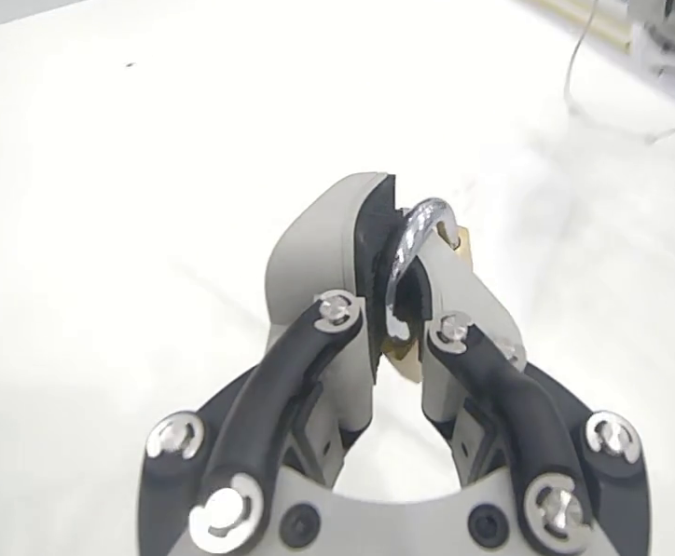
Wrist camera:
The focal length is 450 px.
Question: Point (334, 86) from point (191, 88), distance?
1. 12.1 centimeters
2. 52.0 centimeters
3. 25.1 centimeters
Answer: 1

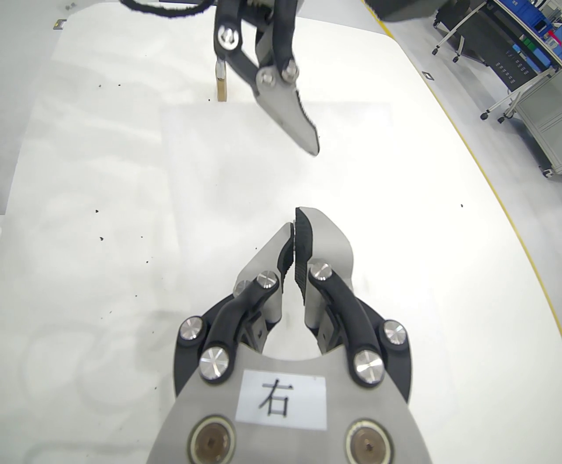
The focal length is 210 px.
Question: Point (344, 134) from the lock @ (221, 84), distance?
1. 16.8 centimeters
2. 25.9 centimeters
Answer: 1

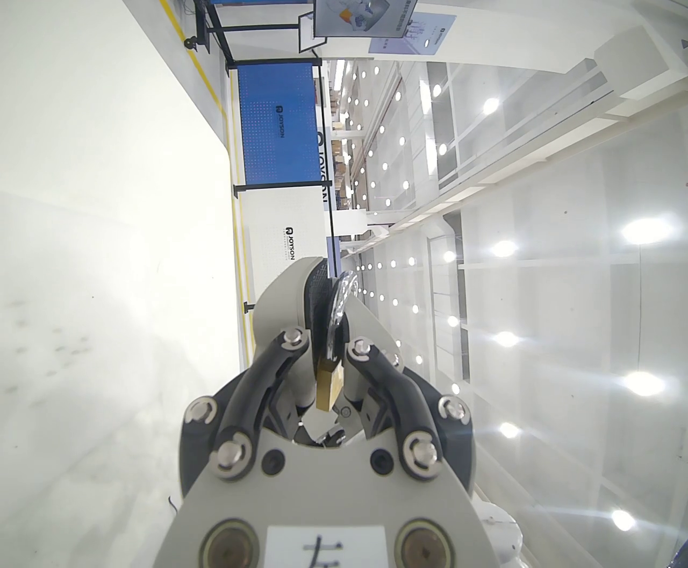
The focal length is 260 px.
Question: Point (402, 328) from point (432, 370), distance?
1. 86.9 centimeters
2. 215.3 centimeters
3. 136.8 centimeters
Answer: 2

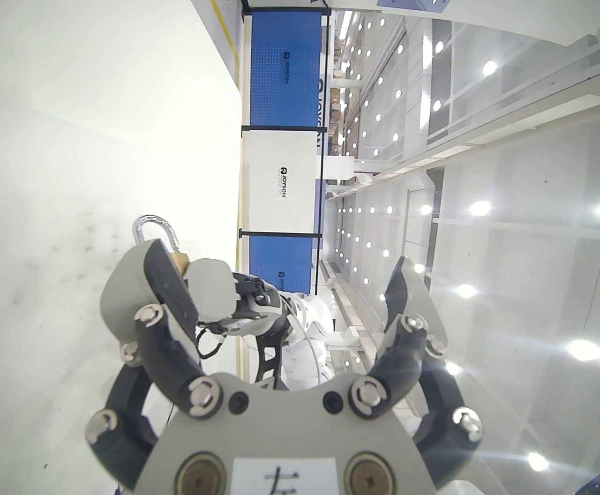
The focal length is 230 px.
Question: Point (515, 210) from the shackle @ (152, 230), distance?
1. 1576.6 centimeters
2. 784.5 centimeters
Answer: 2

